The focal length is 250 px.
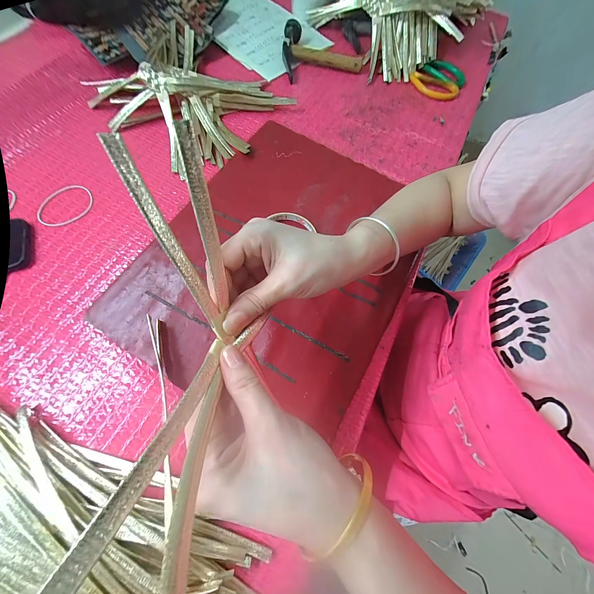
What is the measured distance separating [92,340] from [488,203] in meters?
0.44

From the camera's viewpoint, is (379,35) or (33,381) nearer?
(33,381)

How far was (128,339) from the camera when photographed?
0.28 m

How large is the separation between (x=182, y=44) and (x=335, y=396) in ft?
2.16

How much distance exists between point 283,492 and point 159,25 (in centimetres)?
72.5

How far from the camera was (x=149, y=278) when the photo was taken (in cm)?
30.6

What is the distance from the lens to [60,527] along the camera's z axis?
0.22 m

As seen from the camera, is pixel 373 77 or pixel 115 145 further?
pixel 373 77

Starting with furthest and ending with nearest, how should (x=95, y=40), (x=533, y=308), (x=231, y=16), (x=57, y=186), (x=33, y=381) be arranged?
(x=231, y=16) > (x=95, y=40) > (x=57, y=186) > (x=33, y=381) > (x=533, y=308)

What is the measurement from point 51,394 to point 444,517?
0.52 m

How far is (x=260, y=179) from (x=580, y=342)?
37.7cm

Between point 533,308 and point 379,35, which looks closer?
point 533,308

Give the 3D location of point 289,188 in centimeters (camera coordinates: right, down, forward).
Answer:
(-1.1, -15.9, 37.0)

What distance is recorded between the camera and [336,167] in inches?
15.23

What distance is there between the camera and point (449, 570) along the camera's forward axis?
34.53 inches

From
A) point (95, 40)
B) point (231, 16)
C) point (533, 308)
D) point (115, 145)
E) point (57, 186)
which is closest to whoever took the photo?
point (115, 145)

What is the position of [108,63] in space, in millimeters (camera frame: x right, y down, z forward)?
(-326, -404, 436)

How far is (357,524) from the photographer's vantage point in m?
0.11

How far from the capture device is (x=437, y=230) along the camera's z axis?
0.28 meters

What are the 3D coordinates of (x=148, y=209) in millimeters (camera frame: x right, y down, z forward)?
(-75, -44, 127)

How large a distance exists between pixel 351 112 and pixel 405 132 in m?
0.10

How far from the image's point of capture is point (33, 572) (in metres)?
0.20

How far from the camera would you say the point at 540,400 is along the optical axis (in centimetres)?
17.6
